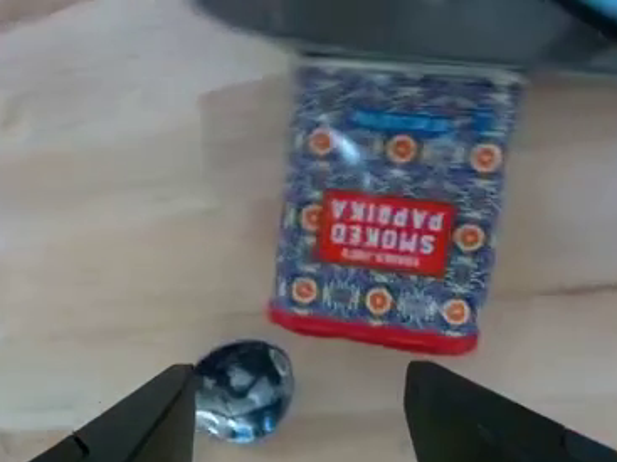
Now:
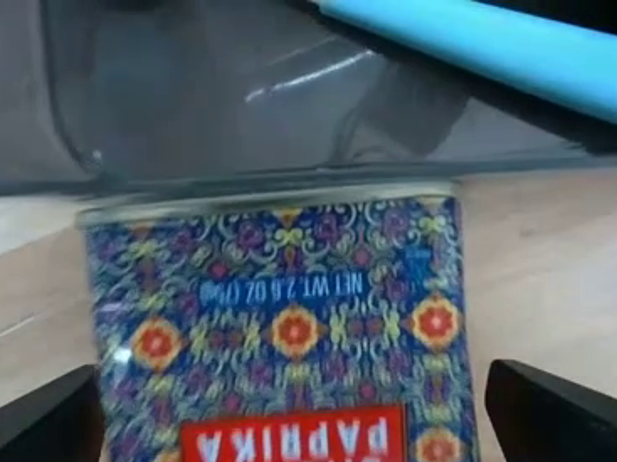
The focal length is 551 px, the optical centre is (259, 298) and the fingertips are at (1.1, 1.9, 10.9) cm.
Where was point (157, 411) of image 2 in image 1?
[314, 179]
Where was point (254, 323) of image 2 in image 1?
[380, 139]
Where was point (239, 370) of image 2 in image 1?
[365, 165]
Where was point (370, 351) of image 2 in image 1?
[443, 169]
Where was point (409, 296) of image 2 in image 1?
[473, 139]
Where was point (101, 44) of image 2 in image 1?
out of view
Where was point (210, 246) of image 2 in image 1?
[366, 88]
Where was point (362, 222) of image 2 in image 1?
[455, 89]
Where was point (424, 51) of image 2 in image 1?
out of view
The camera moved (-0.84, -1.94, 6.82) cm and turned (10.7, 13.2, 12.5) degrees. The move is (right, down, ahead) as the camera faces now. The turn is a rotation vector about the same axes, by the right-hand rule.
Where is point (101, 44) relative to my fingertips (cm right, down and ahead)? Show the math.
Same point in image 1: out of view, so can't triangulate
Estimated depth ≈ 11.5 cm
Right of the camera = (x - centre x) * depth / focal length = (101 - 259) * 11.5 / 551 = -3.3 cm
Down from the camera = (y - centre y) * depth / focal length = (44 - 298) * 11.5 / 551 = -5.3 cm
Offset = (right, down, depth) - fingertips = (-3.3, -5.3, 11.5) - (1.1, 1.9, 10.9) = (-4.4, -7.2, 0.6) cm
Between the fingers? no
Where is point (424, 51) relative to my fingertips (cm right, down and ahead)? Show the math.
Same point in image 1: out of view, so can't triangulate
Estimated depth ≈ 11.5 cm
Right of the camera = (x - centre x) * depth / focal length = (424 - 259) * 11.5 / 551 = 3.4 cm
Down from the camera = (y - centre y) * depth / focal length = (51 - 298) * 11.5 / 551 = -5.2 cm
Offset = (right, down, depth) - fingertips = (3.4, -5.2, 11.5) - (1.1, 1.9, 10.9) = (2.3, -7.1, 0.6) cm
Between the fingers? no
